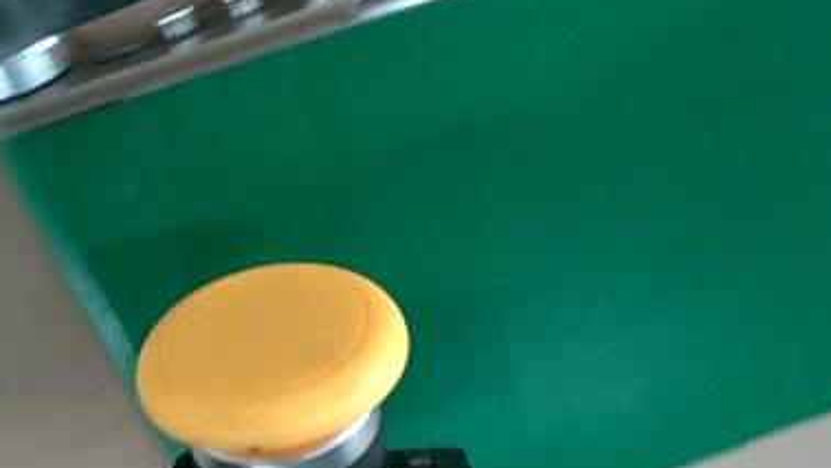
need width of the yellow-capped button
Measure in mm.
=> Approximately 37 millimeters.
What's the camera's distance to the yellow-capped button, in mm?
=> Approximately 115 millimeters.
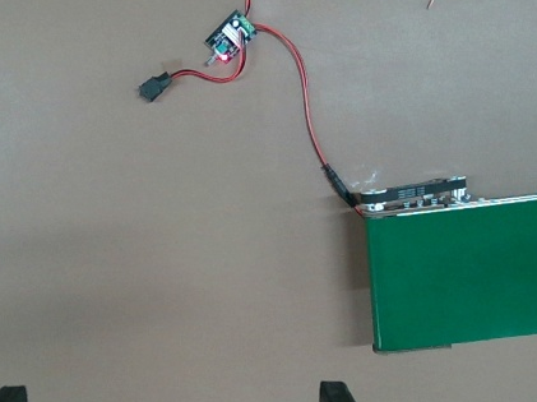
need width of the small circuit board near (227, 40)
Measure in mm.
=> Approximately 35 millimeters.
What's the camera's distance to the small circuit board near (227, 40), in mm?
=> Approximately 549 millimeters.
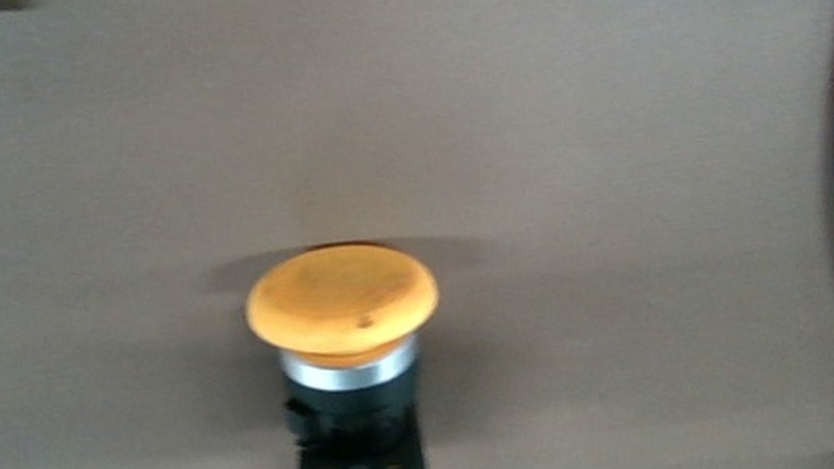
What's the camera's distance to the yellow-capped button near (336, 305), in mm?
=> Approximately 156 millimeters.
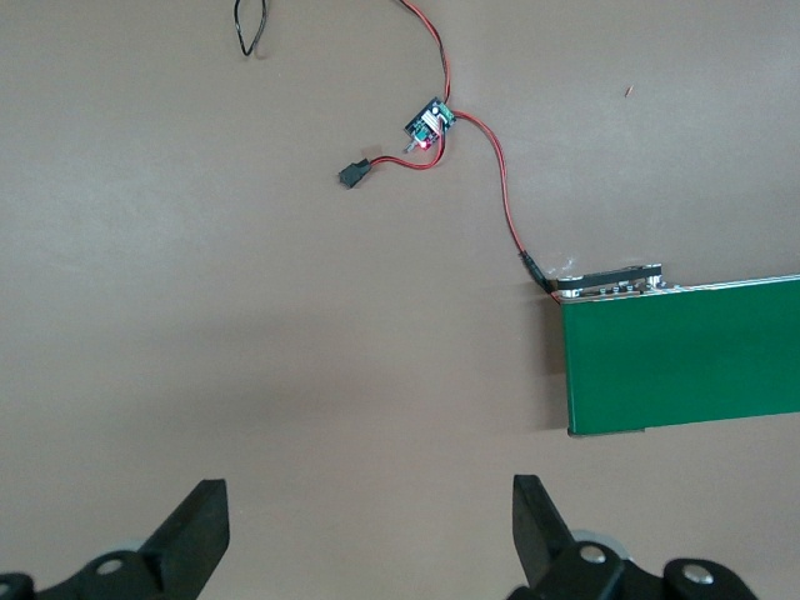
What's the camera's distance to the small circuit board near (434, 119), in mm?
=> Approximately 539 millimeters.
